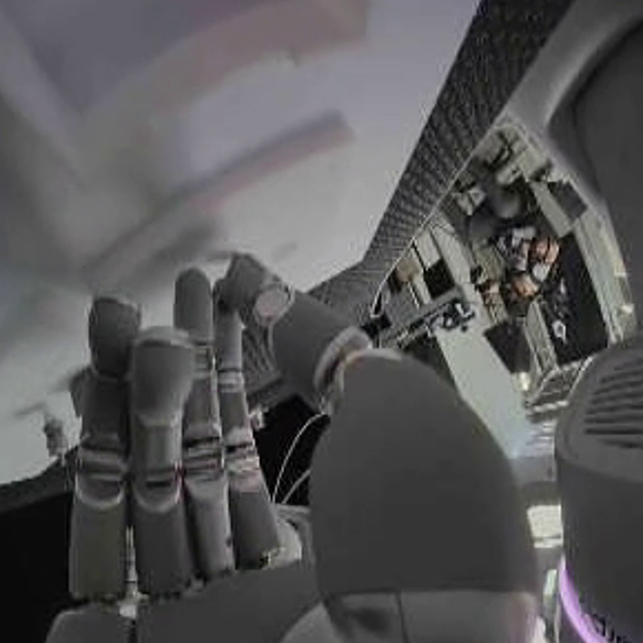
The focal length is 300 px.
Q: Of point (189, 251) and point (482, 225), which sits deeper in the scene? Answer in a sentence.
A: Point (482, 225) is further away.
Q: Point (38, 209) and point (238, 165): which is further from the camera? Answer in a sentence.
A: The farther one is point (238, 165).
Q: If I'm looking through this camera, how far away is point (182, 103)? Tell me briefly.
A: About 2.7 in.
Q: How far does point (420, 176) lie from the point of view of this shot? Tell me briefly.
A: 7.8 in, roughly.
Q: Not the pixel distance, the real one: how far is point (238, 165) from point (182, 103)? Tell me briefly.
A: Looks like 1.2 in.
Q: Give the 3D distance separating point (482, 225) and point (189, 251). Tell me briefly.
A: Looks like 102.9 in.
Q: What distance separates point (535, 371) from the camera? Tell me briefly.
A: Looks like 122.9 in.
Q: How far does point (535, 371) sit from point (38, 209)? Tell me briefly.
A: Around 161.0 in.
